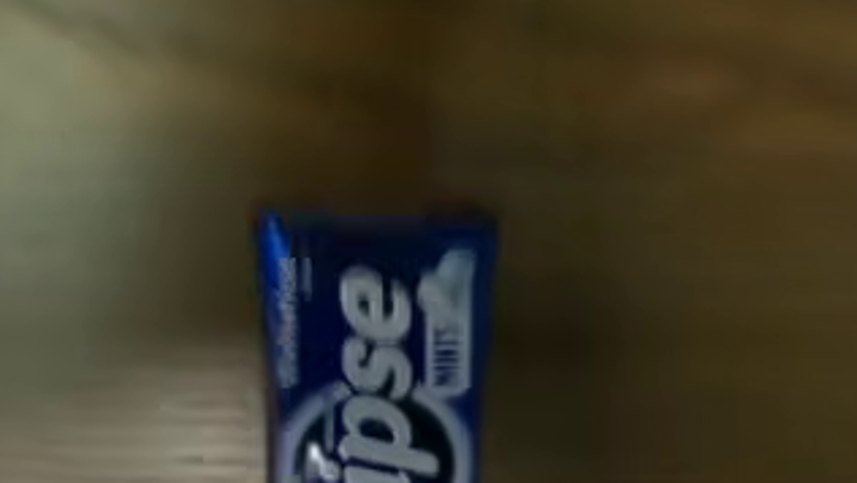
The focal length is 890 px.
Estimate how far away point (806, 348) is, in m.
0.162
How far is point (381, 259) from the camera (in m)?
0.133
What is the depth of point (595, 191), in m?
0.154
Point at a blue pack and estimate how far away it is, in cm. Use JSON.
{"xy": [372, 280], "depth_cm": 13.3}
